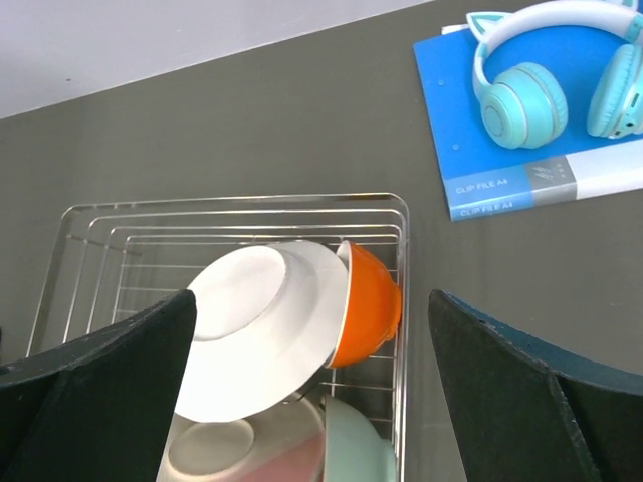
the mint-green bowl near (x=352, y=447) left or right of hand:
right
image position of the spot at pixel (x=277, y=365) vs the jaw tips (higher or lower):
lower
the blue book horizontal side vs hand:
right
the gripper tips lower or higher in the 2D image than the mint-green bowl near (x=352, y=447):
higher
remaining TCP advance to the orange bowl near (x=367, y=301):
9.0 cm
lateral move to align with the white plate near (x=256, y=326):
left by 4.8 cm
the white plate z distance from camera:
31.5 cm
